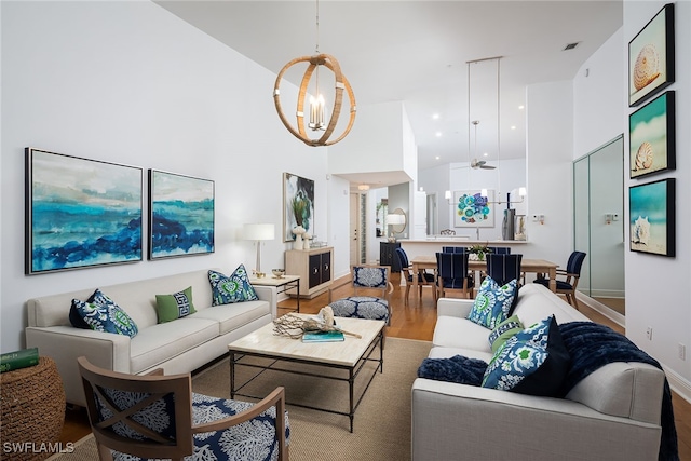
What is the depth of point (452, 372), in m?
1.874
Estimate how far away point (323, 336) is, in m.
2.518
